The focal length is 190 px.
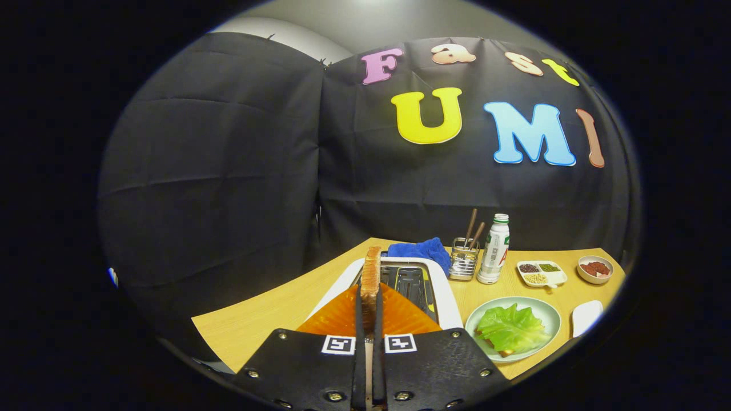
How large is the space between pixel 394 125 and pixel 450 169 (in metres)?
0.333

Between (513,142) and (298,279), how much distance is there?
0.875 m

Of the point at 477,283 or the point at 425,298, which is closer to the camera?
the point at 425,298

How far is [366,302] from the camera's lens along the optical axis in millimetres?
113

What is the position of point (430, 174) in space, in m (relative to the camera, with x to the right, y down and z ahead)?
(0.230, -0.170, 0.694)

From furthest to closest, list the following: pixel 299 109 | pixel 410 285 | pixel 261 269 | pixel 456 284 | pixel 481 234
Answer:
pixel 299 109, pixel 261 269, pixel 481 234, pixel 456 284, pixel 410 285

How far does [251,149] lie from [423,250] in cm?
79.5

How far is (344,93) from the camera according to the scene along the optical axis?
85.2cm

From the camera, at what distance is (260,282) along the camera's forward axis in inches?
27.91

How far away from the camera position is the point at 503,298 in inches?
10.58

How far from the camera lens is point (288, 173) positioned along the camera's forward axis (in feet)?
2.702

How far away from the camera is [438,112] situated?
2.061ft

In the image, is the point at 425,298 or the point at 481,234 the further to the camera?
the point at 481,234

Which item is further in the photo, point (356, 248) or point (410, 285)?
point (356, 248)

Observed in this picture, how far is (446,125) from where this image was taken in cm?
62.5

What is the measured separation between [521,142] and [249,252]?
1.203 metres

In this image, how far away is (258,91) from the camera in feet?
1.846

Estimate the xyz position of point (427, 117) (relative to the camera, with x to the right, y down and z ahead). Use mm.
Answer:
(232, -452, 659)

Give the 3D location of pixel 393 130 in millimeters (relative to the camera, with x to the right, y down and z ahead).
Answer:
(95, -414, 744)

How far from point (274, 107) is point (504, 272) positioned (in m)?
1.188

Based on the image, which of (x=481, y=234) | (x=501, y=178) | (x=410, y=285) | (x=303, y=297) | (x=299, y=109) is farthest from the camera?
(x=299, y=109)

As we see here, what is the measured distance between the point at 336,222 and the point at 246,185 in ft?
1.660

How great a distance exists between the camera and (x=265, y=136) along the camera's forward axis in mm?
680
